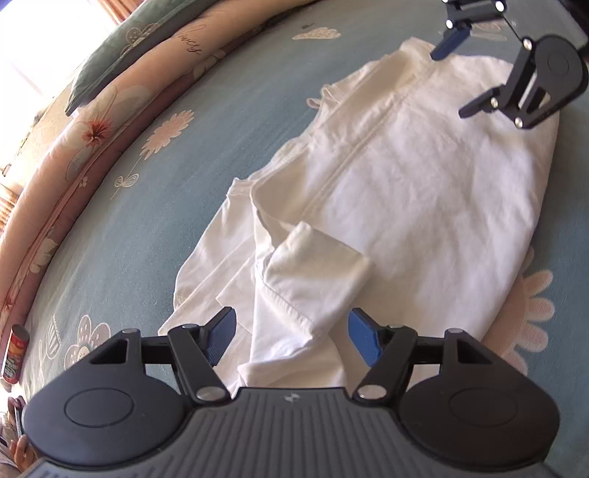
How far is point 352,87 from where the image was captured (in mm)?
313

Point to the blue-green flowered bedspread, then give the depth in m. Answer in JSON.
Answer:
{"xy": [184, 176], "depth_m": 0.380}

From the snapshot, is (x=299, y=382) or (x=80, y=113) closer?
(x=299, y=382)

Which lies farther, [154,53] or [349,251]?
[154,53]

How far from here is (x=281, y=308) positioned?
7.12 inches

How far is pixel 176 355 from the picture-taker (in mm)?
79

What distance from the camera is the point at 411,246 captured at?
0.194 meters

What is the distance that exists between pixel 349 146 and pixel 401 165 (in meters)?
0.060

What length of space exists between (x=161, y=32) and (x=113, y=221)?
58.3 centimetres

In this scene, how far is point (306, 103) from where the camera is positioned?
0.339 metres

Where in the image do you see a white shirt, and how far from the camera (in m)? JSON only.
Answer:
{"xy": [405, 176], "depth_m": 0.222}

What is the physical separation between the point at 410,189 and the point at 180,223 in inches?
10.56

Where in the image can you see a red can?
[14, 353]

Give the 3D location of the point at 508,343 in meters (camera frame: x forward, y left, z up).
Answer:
(0.134, -0.148, -0.065)

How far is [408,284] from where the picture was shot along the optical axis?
0.185 meters

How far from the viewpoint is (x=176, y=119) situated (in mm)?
529

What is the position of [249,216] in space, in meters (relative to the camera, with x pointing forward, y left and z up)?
(0.280, 0.043, 0.033)

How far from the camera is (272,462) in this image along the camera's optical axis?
0.038 meters

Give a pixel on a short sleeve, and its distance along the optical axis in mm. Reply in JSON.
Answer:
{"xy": [317, 257], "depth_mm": 186}

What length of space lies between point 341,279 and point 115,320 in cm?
31.0

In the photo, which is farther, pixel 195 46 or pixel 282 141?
pixel 195 46
